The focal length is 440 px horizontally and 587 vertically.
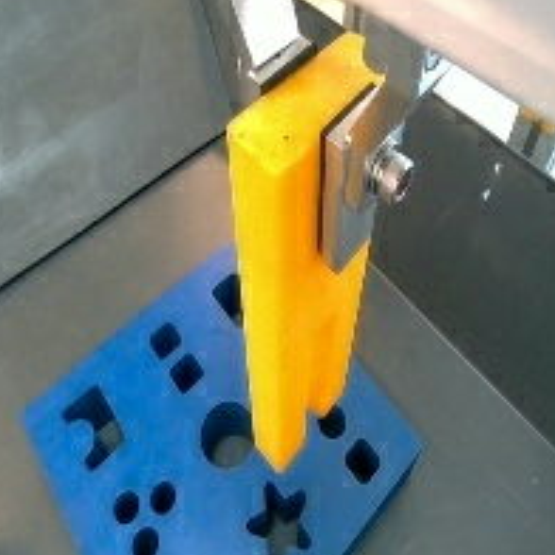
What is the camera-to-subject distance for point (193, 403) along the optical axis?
1.159 feet

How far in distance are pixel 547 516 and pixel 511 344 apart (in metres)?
0.112

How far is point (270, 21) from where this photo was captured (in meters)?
0.123

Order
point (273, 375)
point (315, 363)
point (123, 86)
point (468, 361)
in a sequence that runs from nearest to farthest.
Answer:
1. point (273, 375)
2. point (315, 363)
3. point (468, 361)
4. point (123, 86)

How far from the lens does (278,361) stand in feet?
0.557

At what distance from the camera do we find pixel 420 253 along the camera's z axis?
437 mm

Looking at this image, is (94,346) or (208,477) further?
(94,346)

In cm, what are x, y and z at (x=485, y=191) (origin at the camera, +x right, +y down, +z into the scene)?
(17.8, -5.5, 37.4)

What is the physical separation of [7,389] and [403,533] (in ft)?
1.216

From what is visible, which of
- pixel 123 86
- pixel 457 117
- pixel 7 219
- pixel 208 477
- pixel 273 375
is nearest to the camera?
pixel 273 375

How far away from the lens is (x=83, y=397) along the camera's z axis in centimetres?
36.1

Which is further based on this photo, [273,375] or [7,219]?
[7,219]

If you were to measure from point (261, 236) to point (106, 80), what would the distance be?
0.460 metres

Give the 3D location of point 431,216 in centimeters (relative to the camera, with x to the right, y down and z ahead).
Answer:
(14.7, -4.3, 41.8)

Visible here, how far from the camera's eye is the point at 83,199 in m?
0.506

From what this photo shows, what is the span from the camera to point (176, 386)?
0.380m

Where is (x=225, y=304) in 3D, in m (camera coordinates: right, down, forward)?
(-0.051, 0.020, 0.433)

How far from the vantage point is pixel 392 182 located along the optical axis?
11.5 centimetres

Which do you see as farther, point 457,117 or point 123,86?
point 123,86

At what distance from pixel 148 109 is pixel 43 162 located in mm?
127

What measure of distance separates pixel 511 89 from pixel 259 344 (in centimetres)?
11.8

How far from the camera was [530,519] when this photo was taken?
35.3cm

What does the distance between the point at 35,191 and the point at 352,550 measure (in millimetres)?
420
